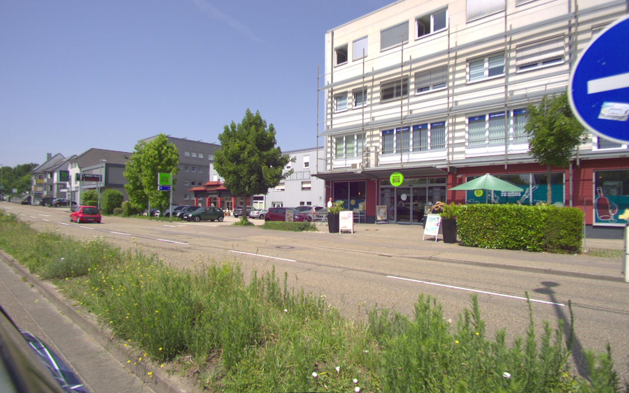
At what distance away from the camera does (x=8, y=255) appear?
334 inches

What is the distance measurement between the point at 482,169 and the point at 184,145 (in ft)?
196

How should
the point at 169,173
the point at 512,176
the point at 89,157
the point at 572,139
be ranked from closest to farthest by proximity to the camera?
the point at 572,139, the point at 512,176, the point at 169,173, the point at 89,157

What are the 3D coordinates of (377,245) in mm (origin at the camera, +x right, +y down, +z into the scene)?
(2709, 1939, 12974)

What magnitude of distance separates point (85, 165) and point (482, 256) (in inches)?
3117

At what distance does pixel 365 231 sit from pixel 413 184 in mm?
4773

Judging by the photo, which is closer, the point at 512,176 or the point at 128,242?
the point at 128,242

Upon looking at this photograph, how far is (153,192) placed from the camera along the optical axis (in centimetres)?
2998

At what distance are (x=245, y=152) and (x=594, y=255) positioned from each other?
1836 cm

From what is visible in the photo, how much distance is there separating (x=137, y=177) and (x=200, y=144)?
37717 mm

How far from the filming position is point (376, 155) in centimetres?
2165

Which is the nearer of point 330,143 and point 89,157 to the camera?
point 330,143

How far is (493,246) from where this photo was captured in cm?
1154

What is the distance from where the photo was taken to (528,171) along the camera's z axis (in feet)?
53.1

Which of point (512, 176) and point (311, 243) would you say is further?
point (512, 176)

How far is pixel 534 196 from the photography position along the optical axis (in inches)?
634

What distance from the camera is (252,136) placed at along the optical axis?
2101cm

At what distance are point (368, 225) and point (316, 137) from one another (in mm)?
7144

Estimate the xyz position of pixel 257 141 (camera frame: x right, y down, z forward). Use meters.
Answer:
(-3.37, -3.40, 21.40)

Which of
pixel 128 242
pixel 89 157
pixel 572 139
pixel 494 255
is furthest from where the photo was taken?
pixel 89 157

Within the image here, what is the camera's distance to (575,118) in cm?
1086

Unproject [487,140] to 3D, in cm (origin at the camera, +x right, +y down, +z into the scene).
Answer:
(890, -269, 1637)

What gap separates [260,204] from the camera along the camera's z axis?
50.5m
